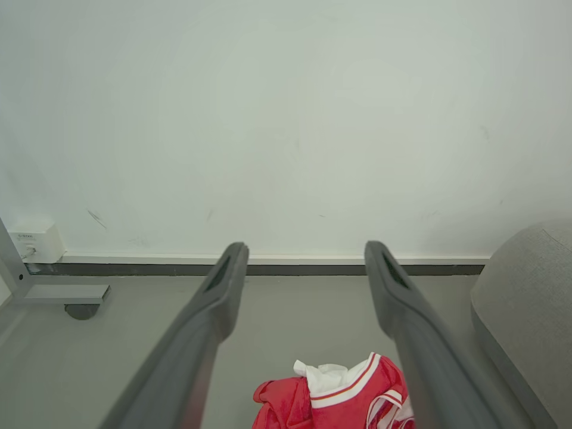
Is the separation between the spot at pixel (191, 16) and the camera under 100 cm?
yes
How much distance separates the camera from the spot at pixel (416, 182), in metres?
about 0.708 m
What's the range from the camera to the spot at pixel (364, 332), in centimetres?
about 67.0 cm
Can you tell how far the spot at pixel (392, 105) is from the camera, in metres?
about 0.617 m
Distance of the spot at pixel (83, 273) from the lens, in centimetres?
about 77.6 cm
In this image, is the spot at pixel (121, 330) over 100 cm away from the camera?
no
